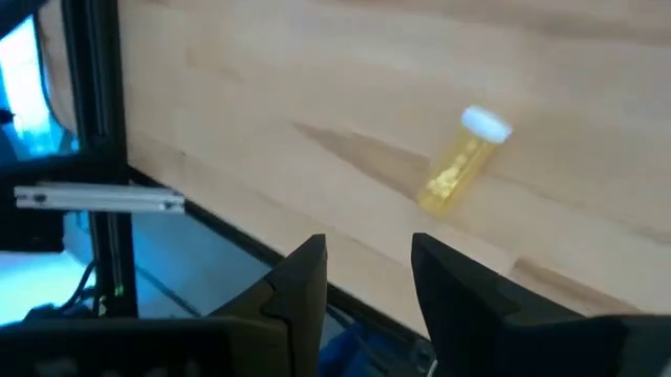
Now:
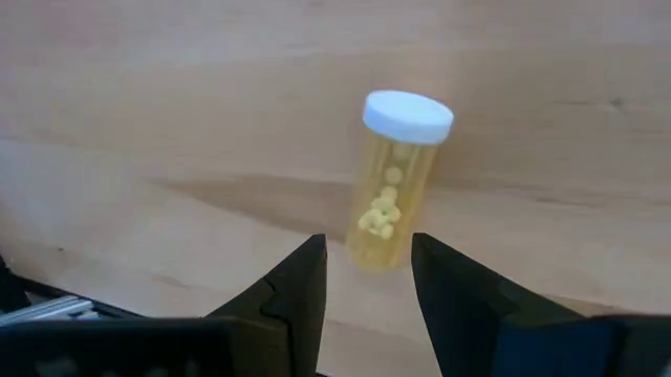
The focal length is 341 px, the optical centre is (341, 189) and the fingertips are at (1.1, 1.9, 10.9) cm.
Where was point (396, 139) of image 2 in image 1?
[476, 134]
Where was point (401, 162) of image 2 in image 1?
[468, 153]
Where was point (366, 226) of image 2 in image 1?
[432, 187]
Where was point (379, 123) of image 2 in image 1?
[469, 121]
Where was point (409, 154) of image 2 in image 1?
[475, 148]
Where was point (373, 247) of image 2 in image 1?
[431, 201]
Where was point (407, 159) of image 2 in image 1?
[473, 151]
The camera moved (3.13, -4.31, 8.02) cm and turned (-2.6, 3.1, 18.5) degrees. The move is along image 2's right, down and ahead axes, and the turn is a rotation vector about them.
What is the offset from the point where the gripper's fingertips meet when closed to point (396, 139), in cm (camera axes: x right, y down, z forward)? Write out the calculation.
In image 1: (476, 134)
Lens distortion: small
Without the rotation = (476, 134) rotated by (2.6, -3.1, -18.5) degrees = (430, 82)
Parallax in y = 82 - 139 = -57 px
Pixels from centre = 82 - 189 = -107 px
Depth = (focal length × move down - pixels from centre × move ahead) / parallax = (341 × (-4.31) - (-107) × 8.02) / (-57) = (-1469.71 - (-858.14)) / (-57) = -611.57 / (-57) = 10.7 cm
Right of the camera = (x - centre x) × depth / focal length = (396 - 341) × 10.7 / 341 = 1.7 cm
Down from the camera = (y - centre y) × depth / focal length = (139 - 189) × 10.7 / 341 = -1.6 cm
From the fingertips = (right, down, depth) - fingertips = (1.7, -1.6, 10.7) - (1.1, 1.9, 10.9) = (0.6, -3.5, -0.2) cm
Is that point where the fingertips would close? no
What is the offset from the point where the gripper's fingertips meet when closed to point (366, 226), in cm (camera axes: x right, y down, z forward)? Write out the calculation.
In image 1: (432, 187)
Lens distortion: small
Without the rotation = (432, 187) rotated by (2.6, -3.1, -18.5) degrees = (405, 146)
Parallax in y = 146 - 226 = -80 px
Pixels from centre = 146 - 189 = -43 px
Depth = (focal length × move down - pixels from centre × move ahead) / parallax = (341 × (-4.31) - (-43) × 8.02) / (-80) = (-1469.71 - (-344.86)) / (-80) = -1124.85 / (-80) = 14.1 cm
Right of the camera = (x - centre x) × depth / focal length = (366 - 341) × 14.1 / 341 = 1.0 cm
Down from the camera = (y - centre y) × depth / focal length = (226 - 189) × 14.1 / 341 = 1.5 cm
From the fingertips = (right, down, depth) - fingertips = (1.0, 1.5, 14.1) - (1.1, 1.9, 10.9) = (-0.1, -0.4, 3.2) cm
Is that point where the fingertips would close? no
